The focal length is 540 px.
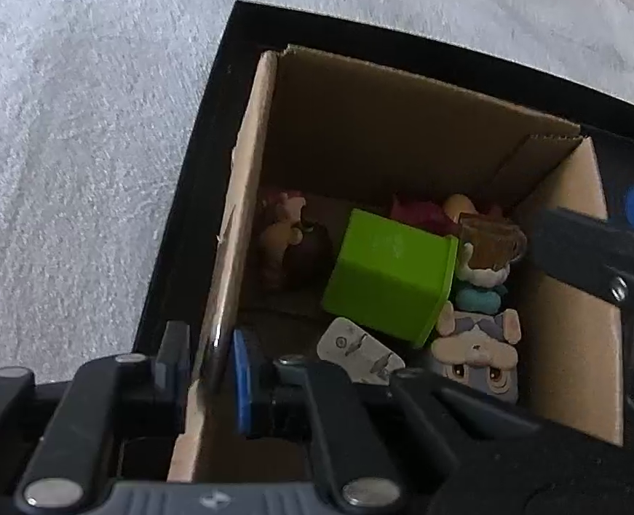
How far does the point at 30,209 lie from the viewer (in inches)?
9.56

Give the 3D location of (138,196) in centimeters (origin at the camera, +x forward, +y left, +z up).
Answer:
(26.0, 8.9, 3.0)

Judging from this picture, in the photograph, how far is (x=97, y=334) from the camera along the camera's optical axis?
0.226m

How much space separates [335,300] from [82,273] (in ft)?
0.389

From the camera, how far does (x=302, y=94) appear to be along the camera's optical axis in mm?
210

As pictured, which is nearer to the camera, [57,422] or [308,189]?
[57,422]

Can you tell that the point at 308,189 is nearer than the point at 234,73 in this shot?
Yes

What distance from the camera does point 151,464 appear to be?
7.44 inches

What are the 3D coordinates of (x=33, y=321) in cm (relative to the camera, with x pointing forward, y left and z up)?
(22.1, 12.7, -3.2)

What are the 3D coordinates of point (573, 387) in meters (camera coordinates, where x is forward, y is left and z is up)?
(0.193, -0.103, -0.052)

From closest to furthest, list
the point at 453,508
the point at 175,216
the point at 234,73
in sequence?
the point at 453,508 < the point at 175,216 < the point at 234,73

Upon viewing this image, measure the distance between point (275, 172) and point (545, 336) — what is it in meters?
0.146

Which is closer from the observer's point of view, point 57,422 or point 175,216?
point 57,422

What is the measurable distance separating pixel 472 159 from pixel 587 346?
0.096 m

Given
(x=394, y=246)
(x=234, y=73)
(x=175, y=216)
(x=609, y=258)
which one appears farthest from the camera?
(x=234, y=73)

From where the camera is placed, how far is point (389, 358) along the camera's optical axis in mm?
203

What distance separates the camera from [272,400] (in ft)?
0.316

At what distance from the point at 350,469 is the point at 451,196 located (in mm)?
205

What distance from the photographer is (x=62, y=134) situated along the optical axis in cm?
26.6

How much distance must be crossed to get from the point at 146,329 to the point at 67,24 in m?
0.227

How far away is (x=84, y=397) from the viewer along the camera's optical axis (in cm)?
8.1

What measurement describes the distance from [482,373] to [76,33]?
30.9 centimetres

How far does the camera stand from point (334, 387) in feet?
0.309
